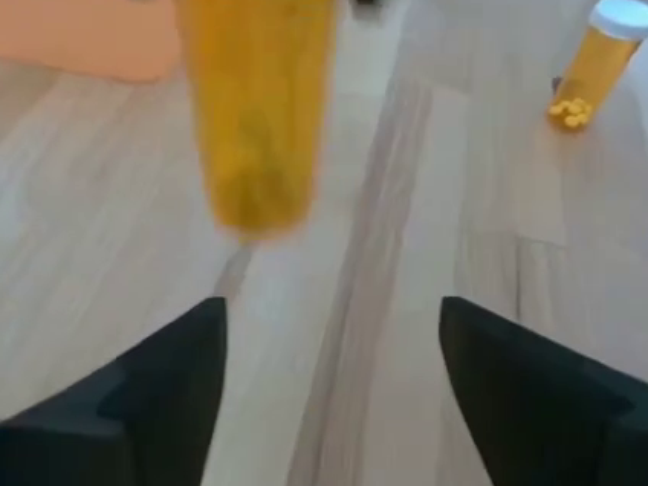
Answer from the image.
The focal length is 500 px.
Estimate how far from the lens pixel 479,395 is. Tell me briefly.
The range from the camera to pixel 479,395 is 3.6 inches.
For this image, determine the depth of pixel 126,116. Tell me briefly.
The camera depth at pixel 126,116 is 10.3 inches.
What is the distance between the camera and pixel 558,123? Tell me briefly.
The depth of pixel 558,123 is 10.9 inches.
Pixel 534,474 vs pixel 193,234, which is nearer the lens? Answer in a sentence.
In this photo, of pixel 534,474 and pixel 193,234, the one closer to the camera is pixel 534,474.
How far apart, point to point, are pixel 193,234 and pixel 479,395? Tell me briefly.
The straight-line distance between pixel 193,234 and pixel 479,395 is 6.1 inches.
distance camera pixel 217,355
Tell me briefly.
Pixel 217,355 appears at a camera distance of 3.7 inches.
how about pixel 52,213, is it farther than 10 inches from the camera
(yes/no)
No
